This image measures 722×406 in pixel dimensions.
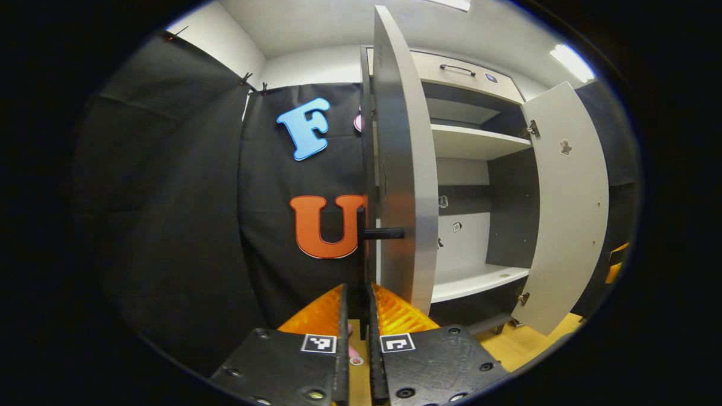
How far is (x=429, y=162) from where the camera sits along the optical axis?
11.0 centimetres

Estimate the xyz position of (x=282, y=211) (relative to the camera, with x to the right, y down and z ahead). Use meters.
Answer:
(-0.326, 0.039, 0.749)

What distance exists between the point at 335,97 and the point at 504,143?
75.7cm

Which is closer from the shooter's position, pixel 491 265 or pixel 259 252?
pixel 491 265

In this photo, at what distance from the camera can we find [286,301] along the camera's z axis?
74.4 cm

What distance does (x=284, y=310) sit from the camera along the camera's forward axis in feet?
2.431

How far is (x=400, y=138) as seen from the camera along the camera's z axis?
139mm

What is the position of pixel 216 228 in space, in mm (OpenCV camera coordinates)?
(-544, 110, 565)

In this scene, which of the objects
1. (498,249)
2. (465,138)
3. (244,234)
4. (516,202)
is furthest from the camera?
(244,234)

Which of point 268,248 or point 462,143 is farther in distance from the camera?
point 268,248

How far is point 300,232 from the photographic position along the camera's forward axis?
757mm

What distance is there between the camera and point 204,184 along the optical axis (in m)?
0.520

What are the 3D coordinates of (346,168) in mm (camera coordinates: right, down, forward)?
(-62, -166, 783)

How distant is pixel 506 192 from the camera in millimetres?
520

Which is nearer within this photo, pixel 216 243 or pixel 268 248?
pixel 216 243

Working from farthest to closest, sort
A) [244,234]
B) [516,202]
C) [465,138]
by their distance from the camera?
1. [244,234]
2. [516,202]
3. [465,138]

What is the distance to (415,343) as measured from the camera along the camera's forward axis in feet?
0.190

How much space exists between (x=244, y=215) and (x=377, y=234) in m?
0.772

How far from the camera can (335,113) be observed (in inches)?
30.69

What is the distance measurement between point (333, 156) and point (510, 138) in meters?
0.657

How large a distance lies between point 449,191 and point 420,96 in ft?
1.890

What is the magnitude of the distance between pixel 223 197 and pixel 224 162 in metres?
0.157

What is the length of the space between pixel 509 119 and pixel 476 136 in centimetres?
25.9
